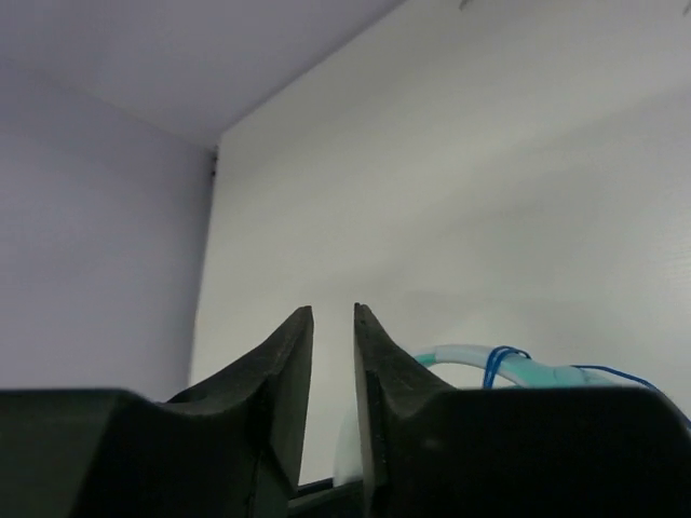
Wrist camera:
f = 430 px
Is the point at (333, 119) in excess of 100 centimetres from the lens? (Y/N)
N
the point at (503, 302) or the point at (272, 50) nearer to camera
the point at (503, 302)
In this picture, how far from the camera is the point at (344, 369) (cm)? Round it. Don't use digits.
forty-three centimetres
From where this photo was taken, how far away is the point at (140, 60) (cm)? Round it. Don't use digits.
sixty-one centimetres
What is the true 3D distance from the point at (333, 119) to the point at (272, 50) (cm)? Round it. Don't use digits.
fifteen centimetres
